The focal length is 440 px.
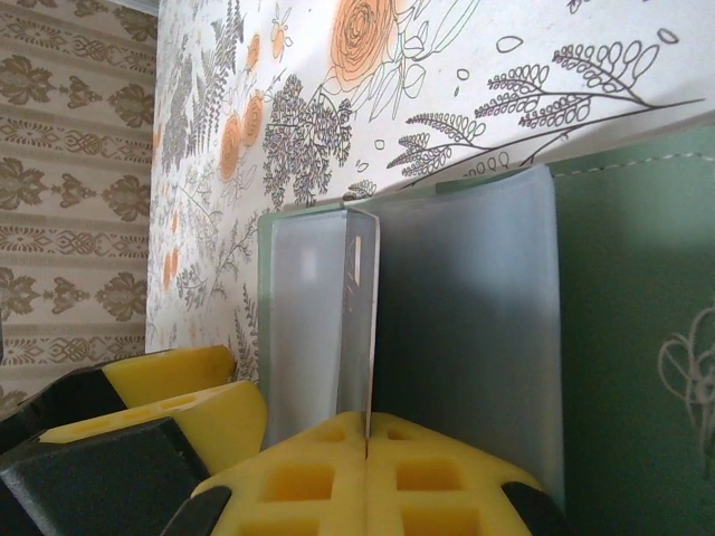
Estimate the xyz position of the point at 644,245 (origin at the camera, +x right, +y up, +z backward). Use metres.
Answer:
(0.044, 0.004, -0.067)

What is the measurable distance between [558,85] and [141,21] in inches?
30.40

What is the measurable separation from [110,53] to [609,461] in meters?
0.778

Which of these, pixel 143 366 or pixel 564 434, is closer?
pixel 564 434

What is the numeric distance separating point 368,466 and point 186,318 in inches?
12.32

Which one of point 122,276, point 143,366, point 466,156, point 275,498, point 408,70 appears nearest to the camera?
point 275,498

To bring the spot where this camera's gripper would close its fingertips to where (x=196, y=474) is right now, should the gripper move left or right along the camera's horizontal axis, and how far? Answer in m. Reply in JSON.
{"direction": "left", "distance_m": 0.046}

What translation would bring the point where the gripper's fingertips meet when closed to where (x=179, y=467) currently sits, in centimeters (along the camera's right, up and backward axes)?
(-5.0, -1.8, -2.2)

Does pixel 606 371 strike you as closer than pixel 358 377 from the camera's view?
Yes

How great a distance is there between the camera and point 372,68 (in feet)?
0.446

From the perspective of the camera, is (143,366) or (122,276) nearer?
(143,366)

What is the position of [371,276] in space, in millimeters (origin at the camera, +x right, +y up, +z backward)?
(3, -2, -104)

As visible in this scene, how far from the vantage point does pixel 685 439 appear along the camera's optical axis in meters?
0.062

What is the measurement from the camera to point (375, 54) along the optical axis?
13.5cm

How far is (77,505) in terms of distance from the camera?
0.105 metres

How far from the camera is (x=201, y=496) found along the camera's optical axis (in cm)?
6.1

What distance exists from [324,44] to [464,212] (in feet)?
0.356

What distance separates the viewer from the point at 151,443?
0.370 ft

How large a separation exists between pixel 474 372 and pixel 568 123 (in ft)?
0.167

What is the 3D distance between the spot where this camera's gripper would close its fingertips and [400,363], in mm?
20

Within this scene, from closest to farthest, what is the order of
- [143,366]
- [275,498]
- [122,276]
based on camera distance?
[275,498]
[143,366]
[122,276]

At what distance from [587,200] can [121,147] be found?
27.24 inches

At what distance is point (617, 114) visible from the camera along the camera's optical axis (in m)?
0.072

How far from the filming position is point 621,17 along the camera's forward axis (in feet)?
0.237

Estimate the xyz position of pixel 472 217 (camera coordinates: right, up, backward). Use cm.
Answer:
(2.3, 1.1, -9.1)

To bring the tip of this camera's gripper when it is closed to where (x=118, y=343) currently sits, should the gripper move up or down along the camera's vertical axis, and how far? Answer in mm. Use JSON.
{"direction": "down", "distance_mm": 68}

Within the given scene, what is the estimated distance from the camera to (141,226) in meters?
0.627
